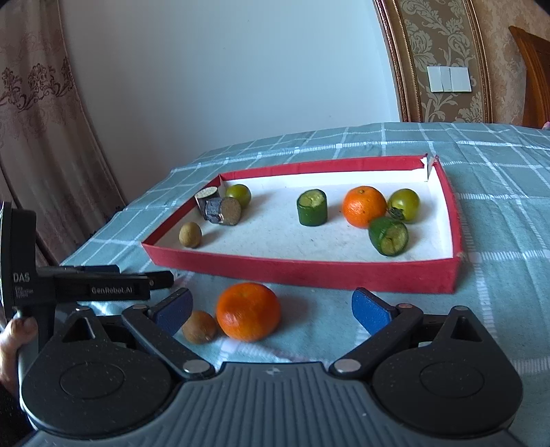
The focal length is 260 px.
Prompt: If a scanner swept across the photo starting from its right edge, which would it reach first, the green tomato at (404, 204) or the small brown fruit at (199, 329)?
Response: the green tomato

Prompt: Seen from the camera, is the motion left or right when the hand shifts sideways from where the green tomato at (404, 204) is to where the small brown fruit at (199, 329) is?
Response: left

